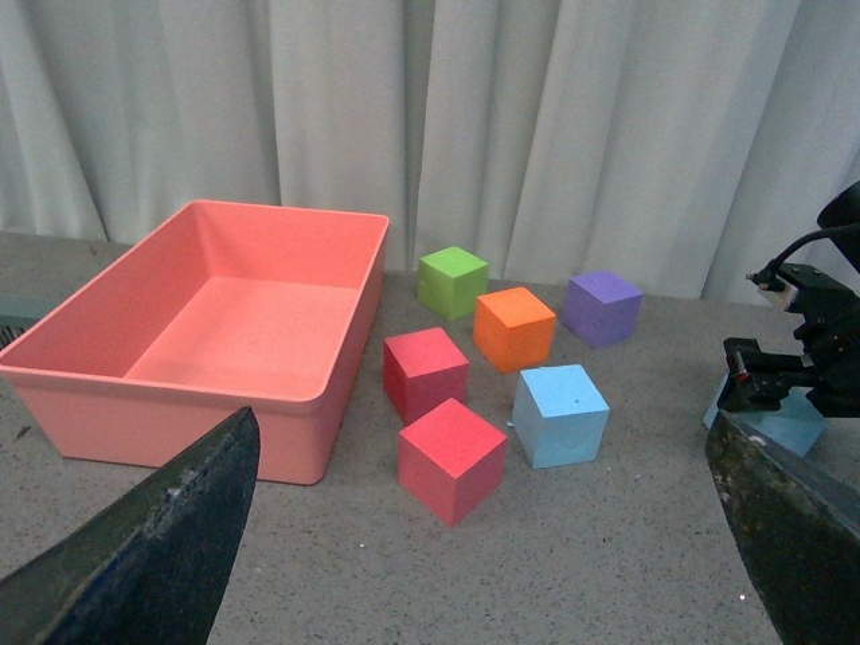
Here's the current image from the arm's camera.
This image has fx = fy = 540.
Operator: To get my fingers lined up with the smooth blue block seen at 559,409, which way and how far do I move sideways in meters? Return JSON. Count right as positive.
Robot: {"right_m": 0.10}
